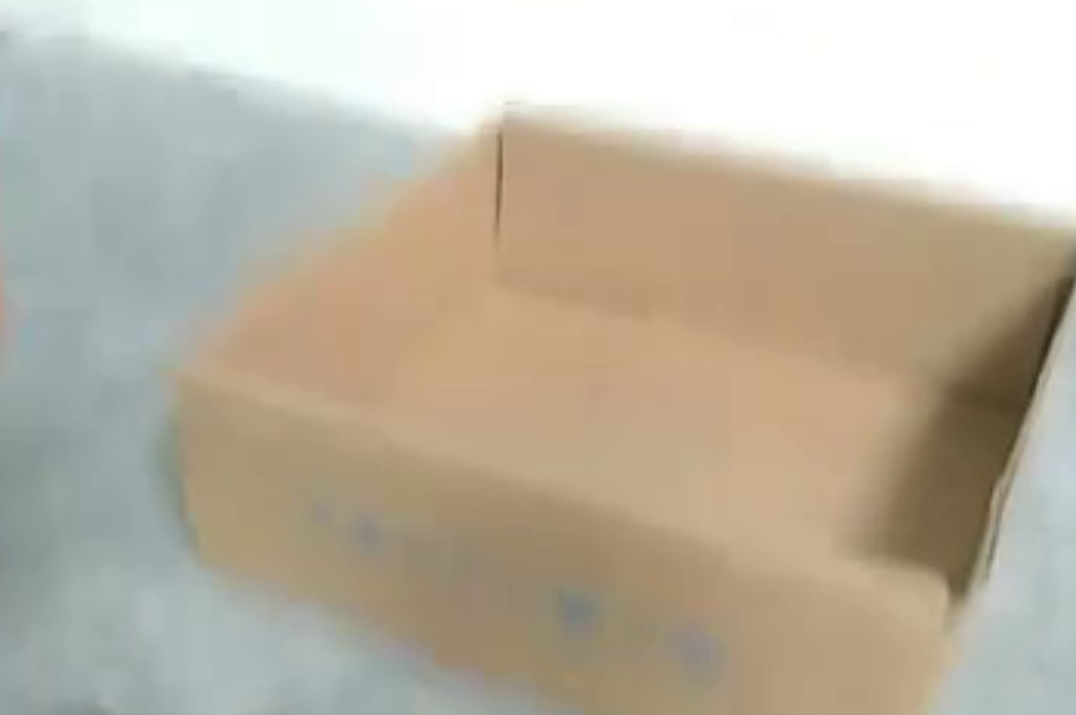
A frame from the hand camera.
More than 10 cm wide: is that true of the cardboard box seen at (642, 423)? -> yes
